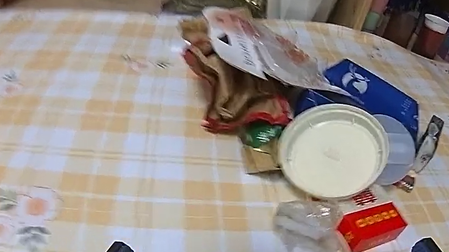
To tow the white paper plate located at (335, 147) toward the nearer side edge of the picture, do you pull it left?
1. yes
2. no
2
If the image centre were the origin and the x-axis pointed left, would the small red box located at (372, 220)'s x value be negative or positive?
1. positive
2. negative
2
